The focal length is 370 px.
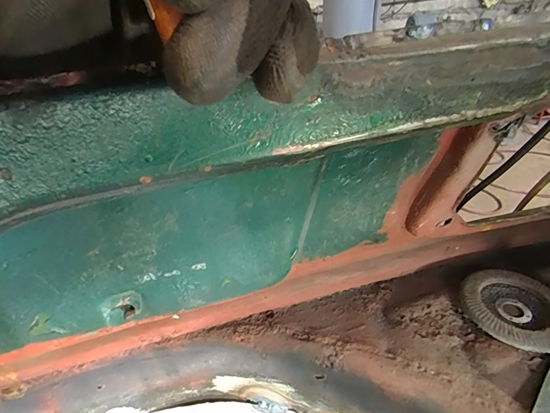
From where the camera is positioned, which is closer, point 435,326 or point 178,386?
point 435,326

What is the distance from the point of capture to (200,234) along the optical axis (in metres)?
0.23

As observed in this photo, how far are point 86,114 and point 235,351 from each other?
271 millimetres

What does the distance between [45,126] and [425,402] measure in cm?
30.9

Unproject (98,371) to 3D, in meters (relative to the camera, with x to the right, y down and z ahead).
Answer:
(-0.154, 0.144, 0.315)

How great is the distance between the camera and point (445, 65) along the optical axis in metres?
0.15

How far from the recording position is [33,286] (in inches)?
8.53

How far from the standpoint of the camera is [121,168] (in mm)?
121

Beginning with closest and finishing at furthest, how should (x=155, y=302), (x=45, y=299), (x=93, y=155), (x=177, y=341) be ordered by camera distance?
1. (x=93, y=155)
2. (x=45, y=299)
3. (x=155, y=302)
4. (x=177, y=341)

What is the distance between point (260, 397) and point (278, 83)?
0.35 m

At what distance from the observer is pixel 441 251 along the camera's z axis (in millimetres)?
379

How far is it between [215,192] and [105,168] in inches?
3.82

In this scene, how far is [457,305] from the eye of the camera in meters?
0.34

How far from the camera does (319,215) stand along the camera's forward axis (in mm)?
283

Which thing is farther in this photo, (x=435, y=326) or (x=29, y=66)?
(x=435, y=326)

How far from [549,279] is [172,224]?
0.36 m

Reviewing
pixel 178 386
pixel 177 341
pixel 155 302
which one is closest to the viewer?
pixel 155 302

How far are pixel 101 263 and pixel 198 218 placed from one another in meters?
0.07

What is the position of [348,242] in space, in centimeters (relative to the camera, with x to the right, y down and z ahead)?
(6.4, 3.1, 32.0)

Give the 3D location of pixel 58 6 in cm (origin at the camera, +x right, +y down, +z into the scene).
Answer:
(-6.4, -5.9, 10.6)

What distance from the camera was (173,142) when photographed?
124 mm

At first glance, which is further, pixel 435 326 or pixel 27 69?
pixel 435 326

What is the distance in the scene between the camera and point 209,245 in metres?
0.24
